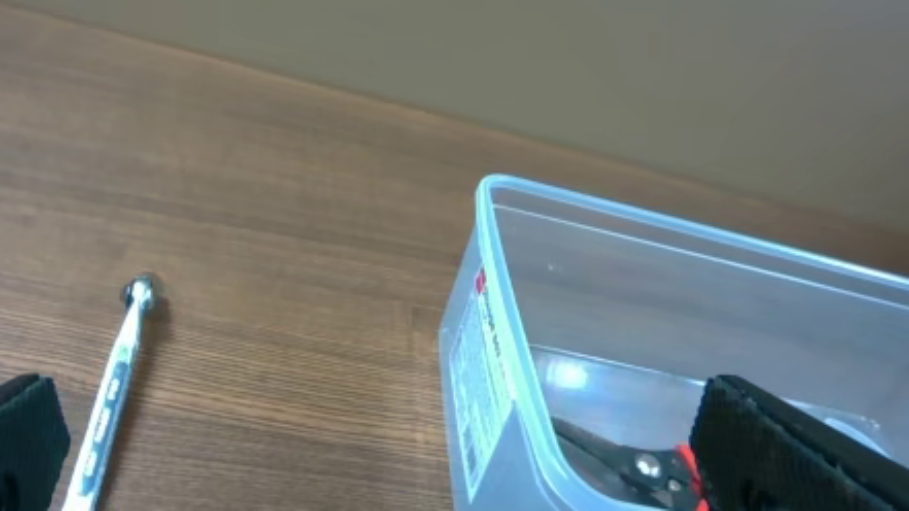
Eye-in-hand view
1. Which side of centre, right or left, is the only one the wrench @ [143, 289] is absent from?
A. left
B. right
B. right
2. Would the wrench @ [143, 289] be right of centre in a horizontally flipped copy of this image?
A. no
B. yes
B. yes
